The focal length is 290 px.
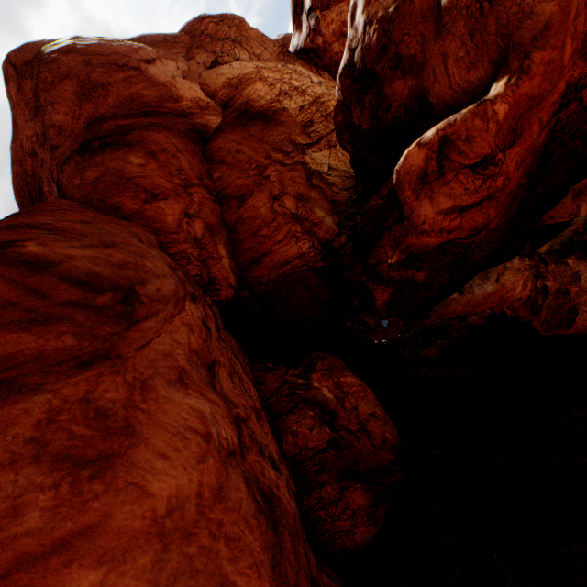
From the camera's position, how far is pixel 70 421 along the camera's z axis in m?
6.55

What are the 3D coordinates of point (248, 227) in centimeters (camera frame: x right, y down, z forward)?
(-246, -355, 1588)

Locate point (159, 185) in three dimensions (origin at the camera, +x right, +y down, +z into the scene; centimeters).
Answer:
(-643, -516, 1405)

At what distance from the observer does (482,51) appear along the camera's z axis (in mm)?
7781

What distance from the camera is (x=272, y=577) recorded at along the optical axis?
6.75 metres

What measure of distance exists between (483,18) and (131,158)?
556 inches

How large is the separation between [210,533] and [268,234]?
41.3ft

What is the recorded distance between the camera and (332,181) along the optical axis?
17734mm

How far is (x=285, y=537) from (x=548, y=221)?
16187 mm

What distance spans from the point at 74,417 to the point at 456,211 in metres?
11.6

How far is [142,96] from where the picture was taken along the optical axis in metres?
15.9

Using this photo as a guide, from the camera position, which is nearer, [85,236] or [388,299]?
[85,236]

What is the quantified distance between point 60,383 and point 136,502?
3.34 m

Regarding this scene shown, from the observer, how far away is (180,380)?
8695mm

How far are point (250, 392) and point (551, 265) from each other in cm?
1445

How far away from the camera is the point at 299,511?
10.2m

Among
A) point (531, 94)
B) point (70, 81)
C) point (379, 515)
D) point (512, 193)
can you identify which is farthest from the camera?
point (70, 81)

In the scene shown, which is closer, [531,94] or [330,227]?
[531,94]

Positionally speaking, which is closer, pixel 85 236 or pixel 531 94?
pixel 531 94

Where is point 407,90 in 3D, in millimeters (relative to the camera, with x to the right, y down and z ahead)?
(3915, -6965, 10062)

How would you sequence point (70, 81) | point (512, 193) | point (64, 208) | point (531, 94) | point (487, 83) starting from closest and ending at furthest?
point (531, 94) < point (487, 83) < point (512, 193) < point (64, 208) < point (70, 81)

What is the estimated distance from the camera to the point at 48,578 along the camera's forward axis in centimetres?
504

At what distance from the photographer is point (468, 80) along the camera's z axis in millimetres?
8297
